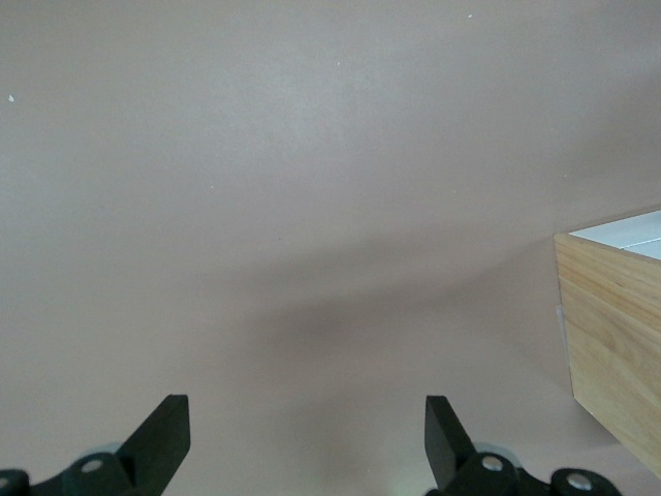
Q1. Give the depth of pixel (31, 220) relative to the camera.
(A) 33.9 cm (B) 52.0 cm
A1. (B) 52.0 cm

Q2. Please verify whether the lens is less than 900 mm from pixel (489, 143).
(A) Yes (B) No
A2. (A) Yes

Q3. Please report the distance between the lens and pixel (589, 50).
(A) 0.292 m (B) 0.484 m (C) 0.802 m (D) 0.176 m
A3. (B) 0.484 m

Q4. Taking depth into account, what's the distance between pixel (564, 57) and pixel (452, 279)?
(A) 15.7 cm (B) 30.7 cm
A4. (B) 30.7 cm

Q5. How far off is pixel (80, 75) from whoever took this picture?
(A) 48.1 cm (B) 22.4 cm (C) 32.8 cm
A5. (A) 48.1 cm

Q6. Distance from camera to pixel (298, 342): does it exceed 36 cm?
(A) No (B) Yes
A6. (B) Yes

